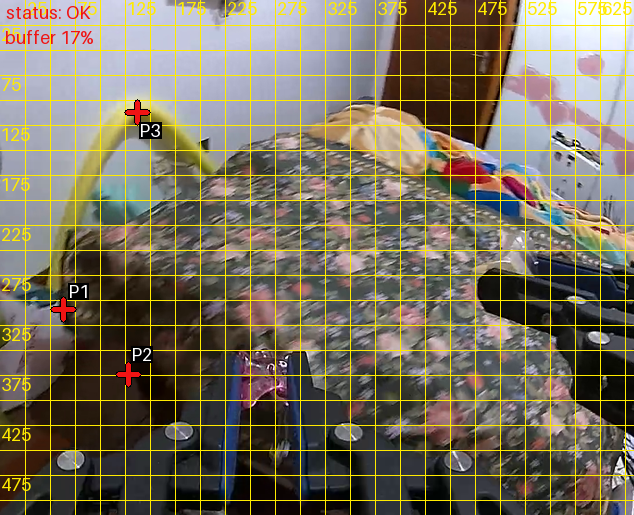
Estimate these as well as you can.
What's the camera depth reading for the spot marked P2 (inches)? 30.8
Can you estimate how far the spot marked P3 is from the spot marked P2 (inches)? 31.2
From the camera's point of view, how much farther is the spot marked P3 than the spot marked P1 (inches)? 18.7
